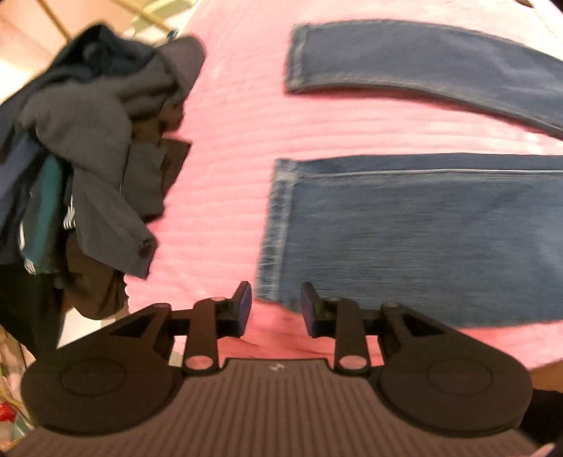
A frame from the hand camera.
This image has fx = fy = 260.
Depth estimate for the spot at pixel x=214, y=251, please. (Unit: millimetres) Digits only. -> 275
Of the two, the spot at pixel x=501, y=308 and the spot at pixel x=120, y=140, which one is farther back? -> spot at pixel x=120, y=140
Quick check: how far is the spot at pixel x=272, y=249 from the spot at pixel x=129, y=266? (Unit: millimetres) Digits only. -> 186
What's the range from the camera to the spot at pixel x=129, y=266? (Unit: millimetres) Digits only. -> 288
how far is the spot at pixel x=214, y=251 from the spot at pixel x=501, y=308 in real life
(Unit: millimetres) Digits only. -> 297
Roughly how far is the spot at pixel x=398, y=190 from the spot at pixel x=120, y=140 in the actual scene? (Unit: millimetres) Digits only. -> 317
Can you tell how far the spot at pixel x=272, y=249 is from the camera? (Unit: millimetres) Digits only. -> 250
